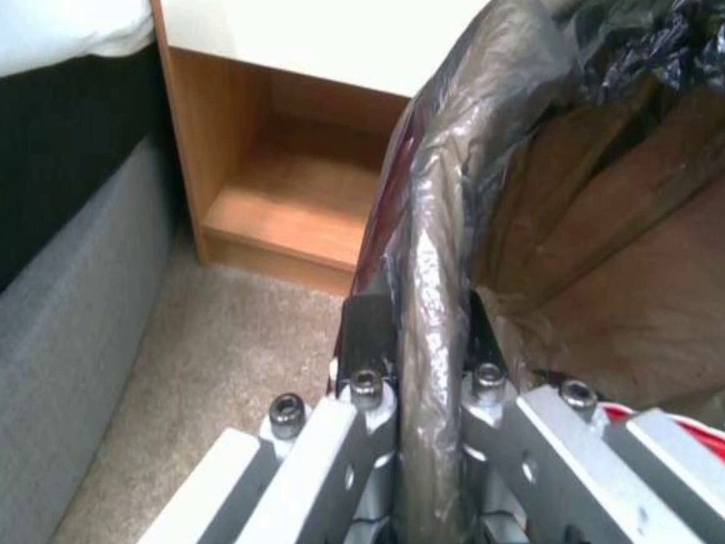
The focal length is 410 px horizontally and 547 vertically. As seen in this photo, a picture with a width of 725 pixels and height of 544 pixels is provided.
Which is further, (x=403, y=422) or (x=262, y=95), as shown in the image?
(x=262, y=95)

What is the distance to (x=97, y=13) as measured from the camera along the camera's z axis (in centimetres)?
38.1

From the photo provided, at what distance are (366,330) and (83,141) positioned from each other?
435mm

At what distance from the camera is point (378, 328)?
0.391ft

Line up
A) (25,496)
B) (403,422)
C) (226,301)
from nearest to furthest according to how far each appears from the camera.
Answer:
(403,422)
(25,496)
(226,301)

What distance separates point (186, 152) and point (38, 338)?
25.4 centimetres

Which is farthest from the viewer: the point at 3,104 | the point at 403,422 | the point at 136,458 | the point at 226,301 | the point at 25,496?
the point at 226,301

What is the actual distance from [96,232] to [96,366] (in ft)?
0.382

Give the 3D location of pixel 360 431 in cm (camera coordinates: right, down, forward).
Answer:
(0.0, 2.7, 9.3)

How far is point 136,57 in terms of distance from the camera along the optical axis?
48.6 centimetres

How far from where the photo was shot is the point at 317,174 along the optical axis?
28.50 inches

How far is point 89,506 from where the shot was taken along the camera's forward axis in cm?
45.8

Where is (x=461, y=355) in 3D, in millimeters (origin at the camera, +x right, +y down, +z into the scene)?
(25, 16, 104)

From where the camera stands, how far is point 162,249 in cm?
61.3

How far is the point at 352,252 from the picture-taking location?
626mm

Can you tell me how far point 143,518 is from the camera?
1.498ft

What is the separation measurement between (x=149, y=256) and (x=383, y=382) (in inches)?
21.80

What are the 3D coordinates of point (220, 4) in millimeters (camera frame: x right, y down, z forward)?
(-144, -204, 415)

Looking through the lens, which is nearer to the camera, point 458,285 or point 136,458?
point 458,285

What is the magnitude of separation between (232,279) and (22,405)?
326mm

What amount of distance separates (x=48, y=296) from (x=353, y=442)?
16.82 inches

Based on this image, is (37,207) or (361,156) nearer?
(37,207)

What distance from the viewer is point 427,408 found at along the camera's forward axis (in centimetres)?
10.1
